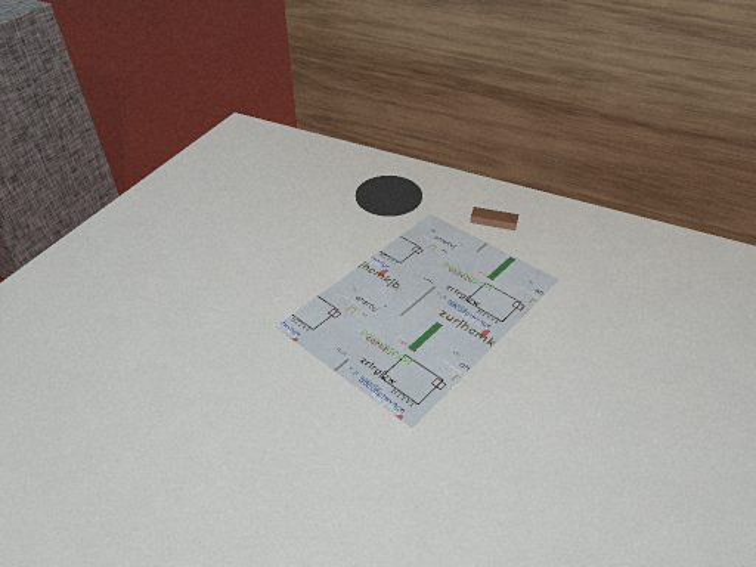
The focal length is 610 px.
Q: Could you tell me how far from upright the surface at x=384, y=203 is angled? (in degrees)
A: 90
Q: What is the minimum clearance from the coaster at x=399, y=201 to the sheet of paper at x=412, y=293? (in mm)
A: 24
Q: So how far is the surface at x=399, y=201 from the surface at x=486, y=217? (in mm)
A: 131
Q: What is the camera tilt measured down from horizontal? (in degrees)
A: 43
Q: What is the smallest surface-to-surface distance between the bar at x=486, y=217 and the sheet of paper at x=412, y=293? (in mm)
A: 21
